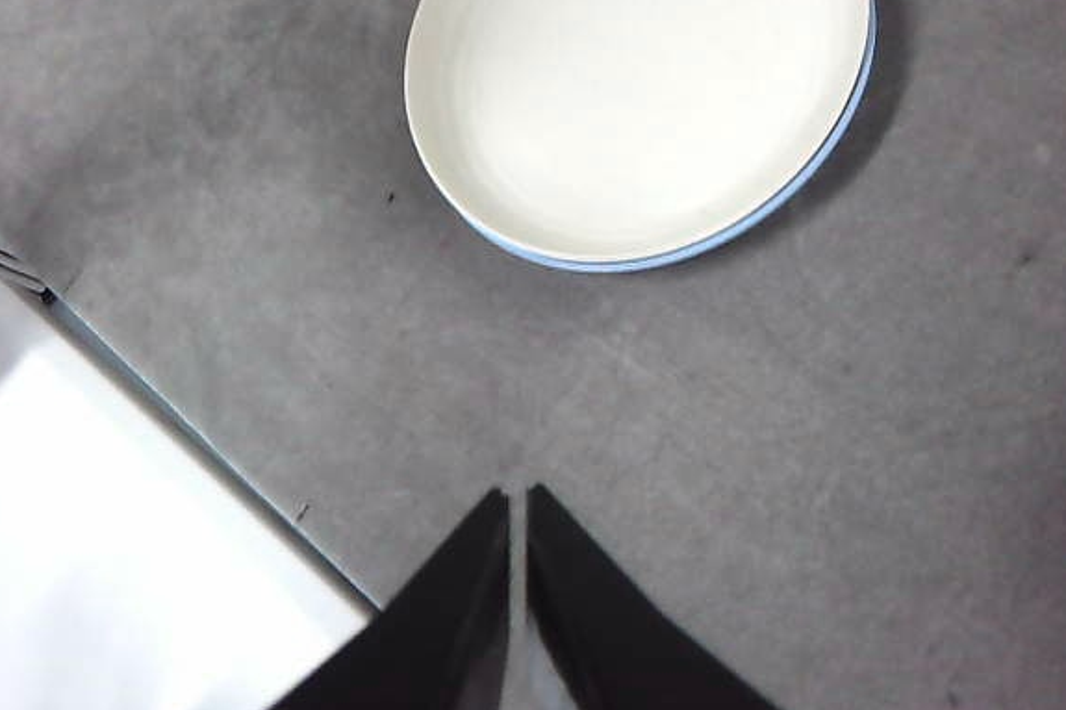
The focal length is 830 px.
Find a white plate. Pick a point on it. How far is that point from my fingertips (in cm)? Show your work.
Where the fingertips would meet: at (520, 515), depth: about 12.3 cm
White plate: at (638, 60), depth: about 38.7 cm
Ahead = object depth - fingertip depth = 38.7 - 12.3 = 26.4 cm
Right of the fingertips: about 5.7 cm
Down from the fingertips: about -14.7 cm
Total distance = sqrt(ahead^2 + right^2 + down^2) = sqrt(26.4^2 + 5.7^2 + (-14.7)^2) = 30.7 cm
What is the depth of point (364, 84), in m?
0.456
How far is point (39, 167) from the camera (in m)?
0.537
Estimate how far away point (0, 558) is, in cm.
44.1
